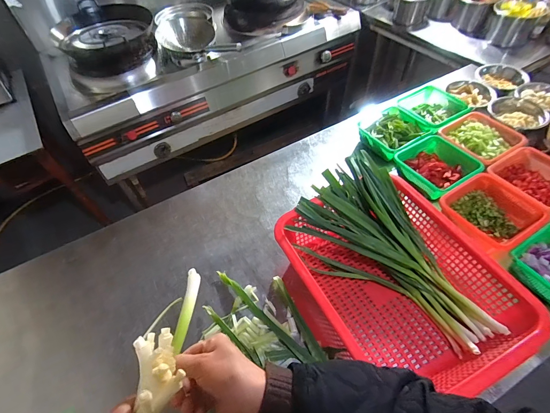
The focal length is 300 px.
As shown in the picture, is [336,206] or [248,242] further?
[248,242]

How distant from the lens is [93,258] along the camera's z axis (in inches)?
28.59

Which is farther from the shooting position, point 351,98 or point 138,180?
point 351,98

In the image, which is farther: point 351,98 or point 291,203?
point 351,98

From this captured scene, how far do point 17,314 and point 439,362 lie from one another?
35.50 inches

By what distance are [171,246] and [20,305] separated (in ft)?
1.178

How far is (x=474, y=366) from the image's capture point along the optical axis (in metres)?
0.500

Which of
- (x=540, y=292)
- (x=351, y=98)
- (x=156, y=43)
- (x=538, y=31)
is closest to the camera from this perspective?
(x=540, y=292)

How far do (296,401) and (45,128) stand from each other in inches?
77.82

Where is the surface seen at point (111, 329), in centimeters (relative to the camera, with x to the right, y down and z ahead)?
(-36.2, 27.2, 62.5)

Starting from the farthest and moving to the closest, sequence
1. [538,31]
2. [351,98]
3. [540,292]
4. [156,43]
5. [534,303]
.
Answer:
[351,98], [156,43], [538,31], [540,292], [534,303]

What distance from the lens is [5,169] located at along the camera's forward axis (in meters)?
1.244

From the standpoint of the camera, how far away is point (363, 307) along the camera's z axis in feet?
2.115

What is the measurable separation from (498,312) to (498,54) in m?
1.189

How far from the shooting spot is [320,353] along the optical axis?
58.1cm

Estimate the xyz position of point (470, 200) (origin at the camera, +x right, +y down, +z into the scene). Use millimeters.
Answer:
(486, -11, 784)

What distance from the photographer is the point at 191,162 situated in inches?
69.18

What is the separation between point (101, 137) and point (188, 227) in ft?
2.502

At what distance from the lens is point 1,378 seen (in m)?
0.558

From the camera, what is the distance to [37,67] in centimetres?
151.6

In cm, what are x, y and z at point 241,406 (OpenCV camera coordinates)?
(-3.3, 19.3, 27.5)

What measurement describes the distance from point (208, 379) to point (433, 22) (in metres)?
1.706

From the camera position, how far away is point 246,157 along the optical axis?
188.9 centimetres
